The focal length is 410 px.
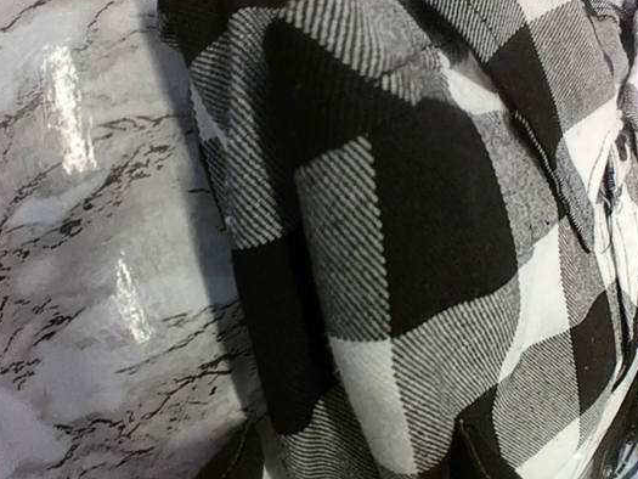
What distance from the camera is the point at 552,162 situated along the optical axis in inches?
3.89

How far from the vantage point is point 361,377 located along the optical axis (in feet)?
0.223

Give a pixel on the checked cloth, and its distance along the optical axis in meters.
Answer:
(417, 214), 0.063 meters

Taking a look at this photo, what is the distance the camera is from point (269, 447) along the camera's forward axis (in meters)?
0.101

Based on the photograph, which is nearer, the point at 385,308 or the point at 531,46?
the point at 385,308

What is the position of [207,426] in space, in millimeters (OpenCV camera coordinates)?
(-28, 46, 92)

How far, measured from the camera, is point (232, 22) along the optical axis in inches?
2.40

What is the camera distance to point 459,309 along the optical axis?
0.069 metres

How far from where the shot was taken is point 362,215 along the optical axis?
0.062m

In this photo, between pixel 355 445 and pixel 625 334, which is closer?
pixel 355 445

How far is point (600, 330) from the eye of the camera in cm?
12.1

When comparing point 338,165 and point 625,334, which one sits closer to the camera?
point 338,165

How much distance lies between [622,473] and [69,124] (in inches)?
20.78

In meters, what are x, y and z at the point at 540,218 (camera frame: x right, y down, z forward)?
(0.057, -0.005, 0.095)

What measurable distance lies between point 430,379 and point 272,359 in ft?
0.097

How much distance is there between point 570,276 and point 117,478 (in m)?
0.138

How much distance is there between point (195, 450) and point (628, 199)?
0.585 feet

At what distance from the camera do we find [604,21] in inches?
4.76
